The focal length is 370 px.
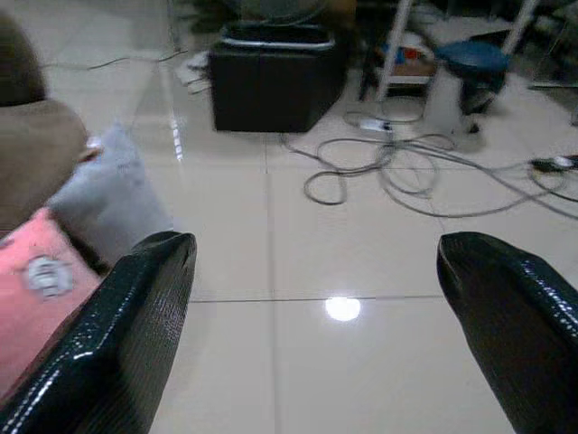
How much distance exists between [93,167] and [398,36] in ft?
4.127

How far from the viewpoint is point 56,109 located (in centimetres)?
85.7

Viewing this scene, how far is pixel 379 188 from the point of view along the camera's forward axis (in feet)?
4.029

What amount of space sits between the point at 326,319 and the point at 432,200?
1.873 feet

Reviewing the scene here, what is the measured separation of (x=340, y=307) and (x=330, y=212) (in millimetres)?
329

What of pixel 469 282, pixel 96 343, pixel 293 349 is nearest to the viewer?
pixel 96 343

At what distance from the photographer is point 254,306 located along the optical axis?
908 millimetres

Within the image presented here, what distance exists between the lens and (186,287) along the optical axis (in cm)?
9.5

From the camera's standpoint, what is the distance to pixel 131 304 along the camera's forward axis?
64mm

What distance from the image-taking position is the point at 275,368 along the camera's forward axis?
81.1 cm

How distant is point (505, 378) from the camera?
0.246 feet

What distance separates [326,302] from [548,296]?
884mm

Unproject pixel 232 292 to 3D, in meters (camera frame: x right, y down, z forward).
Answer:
(-0.142, 0.201, 0.932)

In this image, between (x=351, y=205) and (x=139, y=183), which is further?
(x=351, y=205)

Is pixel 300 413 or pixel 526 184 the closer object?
pixel 300 413

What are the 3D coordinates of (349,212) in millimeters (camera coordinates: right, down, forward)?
(191, -3, 1142)

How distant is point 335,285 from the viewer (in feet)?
3.137

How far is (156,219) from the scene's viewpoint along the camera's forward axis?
83.8 centimetres

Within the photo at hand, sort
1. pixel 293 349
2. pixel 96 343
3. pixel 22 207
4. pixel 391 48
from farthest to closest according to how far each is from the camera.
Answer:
pixel 391 48 → pixel 293 349 → pixel 22 207 → pixel 96 343

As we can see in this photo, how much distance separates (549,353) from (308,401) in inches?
31.35

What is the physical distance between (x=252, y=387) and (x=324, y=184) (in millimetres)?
674

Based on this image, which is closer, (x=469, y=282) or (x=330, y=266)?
(x=469, y=282)

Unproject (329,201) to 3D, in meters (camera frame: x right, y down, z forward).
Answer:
(0.130, -0.038, 1.176)
